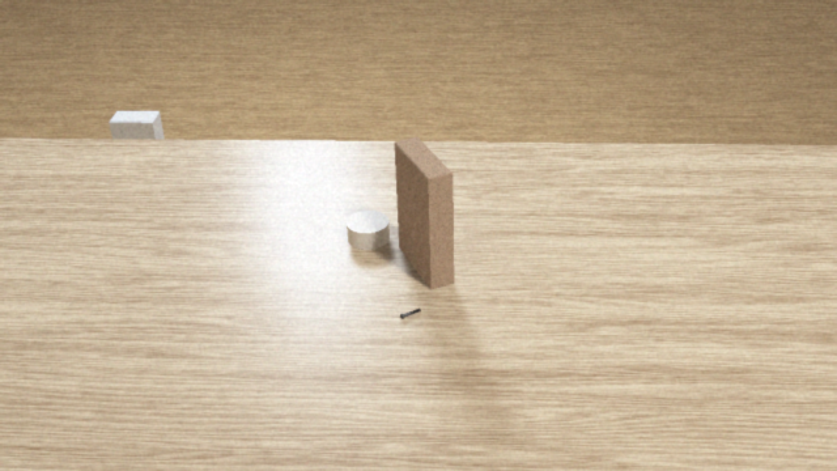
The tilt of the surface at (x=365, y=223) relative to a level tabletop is 0°.
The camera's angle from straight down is 57°.
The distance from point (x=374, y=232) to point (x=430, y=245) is 83 millimetres.
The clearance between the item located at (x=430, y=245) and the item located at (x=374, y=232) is 13 millimetres.
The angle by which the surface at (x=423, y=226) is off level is 90°.
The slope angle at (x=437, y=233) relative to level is 90°.
